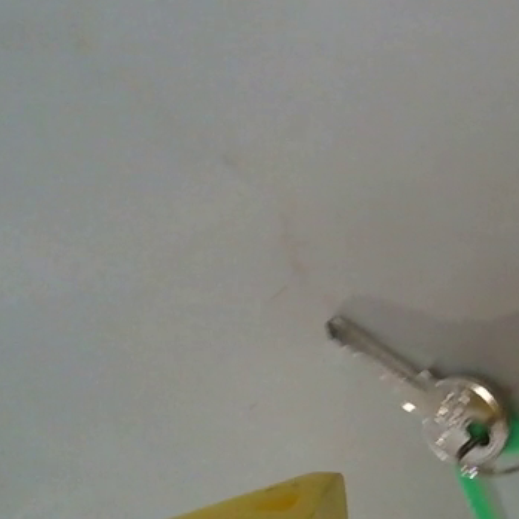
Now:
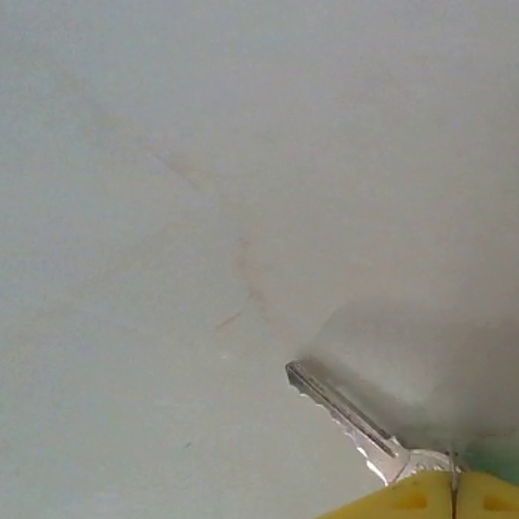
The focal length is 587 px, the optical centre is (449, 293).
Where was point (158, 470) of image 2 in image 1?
[231, 428]
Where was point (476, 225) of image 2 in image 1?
[481, 192]
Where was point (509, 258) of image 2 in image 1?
[513, 220]
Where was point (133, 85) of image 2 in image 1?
[191, 92]
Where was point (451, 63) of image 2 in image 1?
[449, 44]
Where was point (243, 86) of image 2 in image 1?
[277, 84]
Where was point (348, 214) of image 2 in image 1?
[371, 190]
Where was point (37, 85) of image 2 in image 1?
[120, 100]
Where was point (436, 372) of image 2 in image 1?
[456, 331]
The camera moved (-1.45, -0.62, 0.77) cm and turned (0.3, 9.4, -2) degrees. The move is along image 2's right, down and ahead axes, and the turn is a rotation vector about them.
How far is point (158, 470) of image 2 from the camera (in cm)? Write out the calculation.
Same point in image 1: (231, 428)
Lens distortion: small
Corrected for the turn = (231, 428) rotated by (-0.3, -9.4, 2) degrees = (108, 432)
Shift in x = 108 - 158 = -50 px
Pixels from centre = 108 - 449 = -341 px
Depth = (focal length * move right - pixels from centre * move ahead) / shift = (587 * (-1.45) - (-341) * 0.77) / (-50) = (-851.15 - (-262.57)) / (-50) = -588.58 / (-50) = 11.8 cm
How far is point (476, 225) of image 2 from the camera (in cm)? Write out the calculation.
Same point in image 1: (481, 192)
Lens distortion: small
Corrected for the turn = (481, 192) rotated by (-0.3, -9.4, 2) degrees = (388, 194)
Shift in x = 388 - 476 = -88 px
Pixels from centre = 388 - 449 = -61 px
Depth = (focal length * move right - pixels from centre * move ahead) / shift = (587 * (-1.45) - (-61) * 0.77) / (-88) = (-851.15 - (-46.97)) / (-88) = -804.18 / (-88) = 9.1 cm
